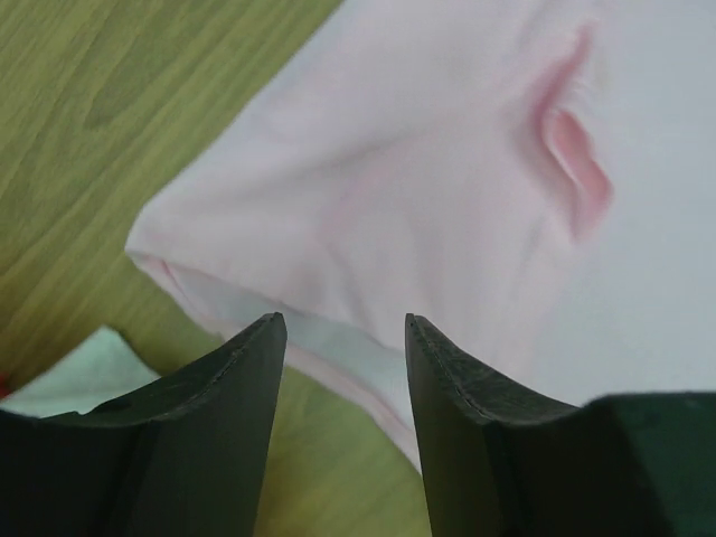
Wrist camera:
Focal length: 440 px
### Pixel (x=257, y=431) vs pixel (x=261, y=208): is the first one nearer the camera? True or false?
True.

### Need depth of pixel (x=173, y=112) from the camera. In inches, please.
7.8 inches.

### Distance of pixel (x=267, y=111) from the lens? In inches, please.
7.8 inches.

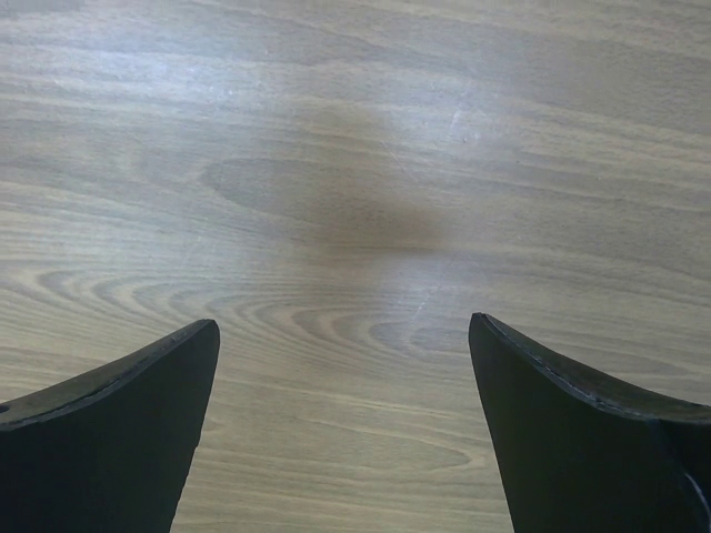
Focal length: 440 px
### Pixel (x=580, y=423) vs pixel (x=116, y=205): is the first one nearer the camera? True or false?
True.

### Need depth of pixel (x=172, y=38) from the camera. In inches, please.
7.7 inches.

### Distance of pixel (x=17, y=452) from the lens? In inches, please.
2.5 inches.

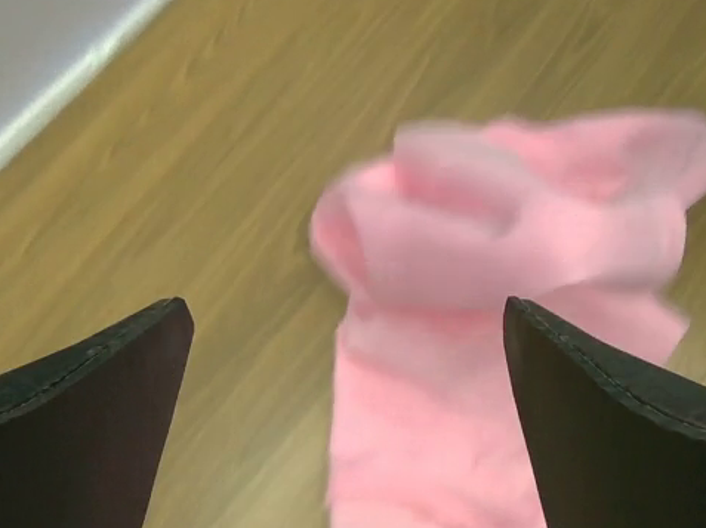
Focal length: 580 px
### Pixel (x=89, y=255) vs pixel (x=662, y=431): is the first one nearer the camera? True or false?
False.

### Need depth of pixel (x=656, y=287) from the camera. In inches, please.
16.0 inches.

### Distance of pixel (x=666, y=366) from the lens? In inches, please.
15.8 inches.

